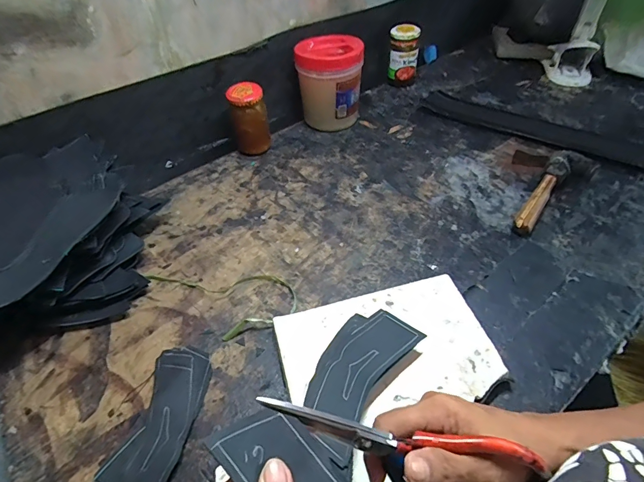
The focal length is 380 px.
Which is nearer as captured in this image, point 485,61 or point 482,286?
point 482,286

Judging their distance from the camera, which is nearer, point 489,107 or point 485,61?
point 489,107

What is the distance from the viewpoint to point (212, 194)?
627 mm

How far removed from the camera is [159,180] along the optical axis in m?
0.686

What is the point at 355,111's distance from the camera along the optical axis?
2.407ft

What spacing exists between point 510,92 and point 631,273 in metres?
0.469

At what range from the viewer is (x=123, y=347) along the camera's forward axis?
0.447m

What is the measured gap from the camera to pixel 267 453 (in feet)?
0.717

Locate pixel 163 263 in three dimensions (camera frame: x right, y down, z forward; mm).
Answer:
(-223, 32, 532)

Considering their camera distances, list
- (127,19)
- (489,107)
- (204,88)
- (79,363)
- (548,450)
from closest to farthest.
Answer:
(548,450) → (79,363) → (127,19) → (204,88) → (489,107)

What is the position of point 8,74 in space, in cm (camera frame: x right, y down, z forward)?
(-40.7, -21.7, 49.1)

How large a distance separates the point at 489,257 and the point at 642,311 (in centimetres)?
17.7

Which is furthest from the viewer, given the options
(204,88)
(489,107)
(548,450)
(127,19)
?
(489,107)

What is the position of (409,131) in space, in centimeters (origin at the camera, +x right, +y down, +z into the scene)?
(16.7, -20.9, 71.8)

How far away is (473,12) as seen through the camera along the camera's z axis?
3.002 feet

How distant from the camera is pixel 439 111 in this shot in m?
0.742

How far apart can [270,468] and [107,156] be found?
511 millimetres

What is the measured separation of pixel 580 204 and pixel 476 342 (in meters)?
0.322

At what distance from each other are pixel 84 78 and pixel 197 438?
50.9 centimetres

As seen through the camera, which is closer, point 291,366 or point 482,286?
point 291,366

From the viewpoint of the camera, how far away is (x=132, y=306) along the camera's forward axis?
48.6cm

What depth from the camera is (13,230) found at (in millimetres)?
429

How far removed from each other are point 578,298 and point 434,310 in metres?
0.185
